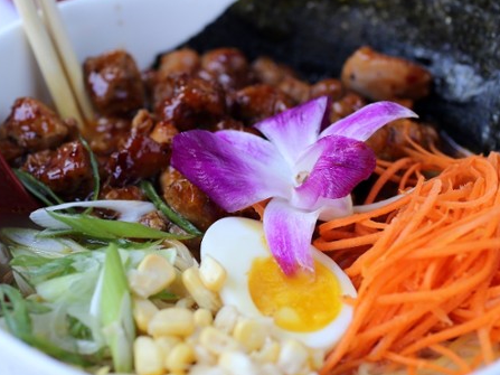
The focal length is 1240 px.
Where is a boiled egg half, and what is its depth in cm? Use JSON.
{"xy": [277, 290], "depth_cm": 34.0}
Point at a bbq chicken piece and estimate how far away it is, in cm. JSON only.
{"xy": [384, 76], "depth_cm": 41.1}
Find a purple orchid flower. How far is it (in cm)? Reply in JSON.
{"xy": [288, 169], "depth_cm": 36.6}
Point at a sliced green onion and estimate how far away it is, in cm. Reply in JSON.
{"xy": [111, 227], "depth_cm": 35.4}
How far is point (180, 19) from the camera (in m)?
0.442
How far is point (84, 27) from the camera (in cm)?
42.9
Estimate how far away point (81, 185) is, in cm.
38.1
